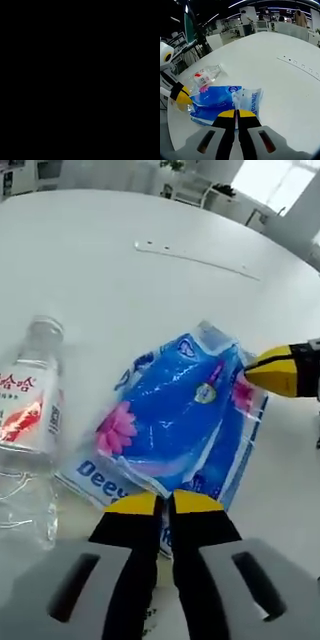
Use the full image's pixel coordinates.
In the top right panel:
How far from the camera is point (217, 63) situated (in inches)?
13.52

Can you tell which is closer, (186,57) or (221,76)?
(221,76)

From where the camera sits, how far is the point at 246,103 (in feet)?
0.518

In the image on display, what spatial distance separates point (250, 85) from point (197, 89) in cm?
17.1

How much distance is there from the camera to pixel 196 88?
8.06 inches

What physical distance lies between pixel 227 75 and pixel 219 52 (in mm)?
271

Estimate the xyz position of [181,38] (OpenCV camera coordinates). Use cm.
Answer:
(-346.3, -246.6, 252.9)

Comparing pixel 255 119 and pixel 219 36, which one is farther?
pixel 219 36

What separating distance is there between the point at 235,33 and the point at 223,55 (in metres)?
4.498

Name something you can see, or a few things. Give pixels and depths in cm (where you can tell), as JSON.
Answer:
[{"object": "clear water bottle", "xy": [204, 76]}, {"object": "long white strip", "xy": [301, 65]}, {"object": "blue plastic packet", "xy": [214, 103], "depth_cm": 14.4}, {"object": "white round table", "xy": [284, 100], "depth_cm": 14.9}]

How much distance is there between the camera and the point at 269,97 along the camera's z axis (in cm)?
16.6

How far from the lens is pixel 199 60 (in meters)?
0.447

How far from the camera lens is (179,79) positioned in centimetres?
34.0

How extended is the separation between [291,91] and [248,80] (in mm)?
139

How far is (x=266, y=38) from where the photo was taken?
0.495m

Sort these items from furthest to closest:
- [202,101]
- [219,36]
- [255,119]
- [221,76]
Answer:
[219,36], [221,76], [202,101], [255,119]

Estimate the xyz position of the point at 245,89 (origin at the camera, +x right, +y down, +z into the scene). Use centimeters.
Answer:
(1.4, 2.5, 19.0)

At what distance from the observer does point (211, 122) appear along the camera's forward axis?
0.416 feet
